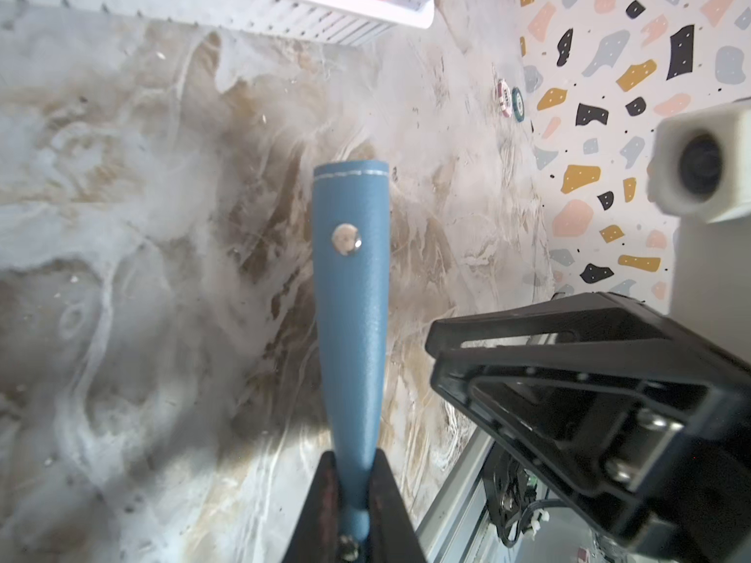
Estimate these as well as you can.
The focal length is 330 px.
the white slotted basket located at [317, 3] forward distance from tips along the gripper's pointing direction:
7.7cm.
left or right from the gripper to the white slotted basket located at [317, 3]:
Left.
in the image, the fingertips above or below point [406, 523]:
Above.
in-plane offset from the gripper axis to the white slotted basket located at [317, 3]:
Left 1.0cm / up 11.7cm.
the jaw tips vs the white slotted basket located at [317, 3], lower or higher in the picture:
Lower.
